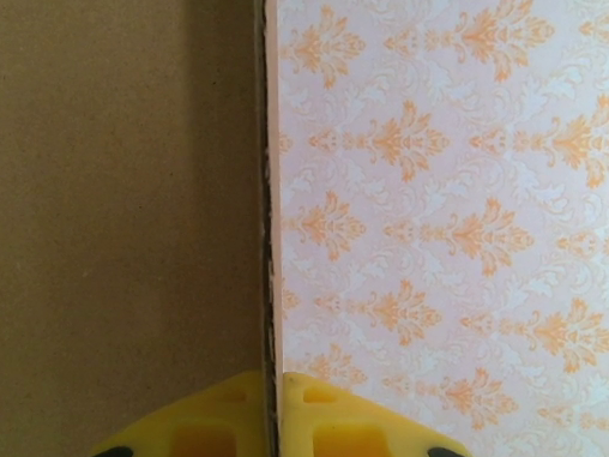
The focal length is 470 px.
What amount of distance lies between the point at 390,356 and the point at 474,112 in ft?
0.708

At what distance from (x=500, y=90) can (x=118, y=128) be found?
292mm

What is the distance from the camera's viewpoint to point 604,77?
1.010ft

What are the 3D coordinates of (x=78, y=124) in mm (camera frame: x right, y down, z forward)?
(-56, -26, 113)

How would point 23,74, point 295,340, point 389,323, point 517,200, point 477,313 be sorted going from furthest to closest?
point 295,340, point 389,323, point 477,313, point 517,200, point 23,74

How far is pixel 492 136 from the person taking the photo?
1.115 feet

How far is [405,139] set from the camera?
36.0cm

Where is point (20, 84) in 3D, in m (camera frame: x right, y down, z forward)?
(-0.070, -0.036, 0.111)

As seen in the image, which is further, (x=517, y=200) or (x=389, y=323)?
(x=389, y=323)

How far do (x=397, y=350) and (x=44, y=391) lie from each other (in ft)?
1.092

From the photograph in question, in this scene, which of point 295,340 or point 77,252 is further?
point 295,340

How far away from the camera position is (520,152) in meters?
0.337

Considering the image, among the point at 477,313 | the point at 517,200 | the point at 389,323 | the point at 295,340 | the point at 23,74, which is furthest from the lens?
the point at 295,340

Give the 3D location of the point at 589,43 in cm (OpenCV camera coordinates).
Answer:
(18.2, -11.8, 30.5)

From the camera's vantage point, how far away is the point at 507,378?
0.387 meters

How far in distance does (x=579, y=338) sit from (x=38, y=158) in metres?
0.380

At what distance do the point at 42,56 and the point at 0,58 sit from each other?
0.011m

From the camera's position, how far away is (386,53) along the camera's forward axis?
0.347 metres

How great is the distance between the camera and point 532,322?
0.368 metres

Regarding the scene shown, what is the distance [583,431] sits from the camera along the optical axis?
0.379 meters

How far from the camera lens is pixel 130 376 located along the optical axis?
12.1 cm

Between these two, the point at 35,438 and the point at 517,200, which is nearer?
the point at 35,438

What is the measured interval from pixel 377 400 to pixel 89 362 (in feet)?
1.175
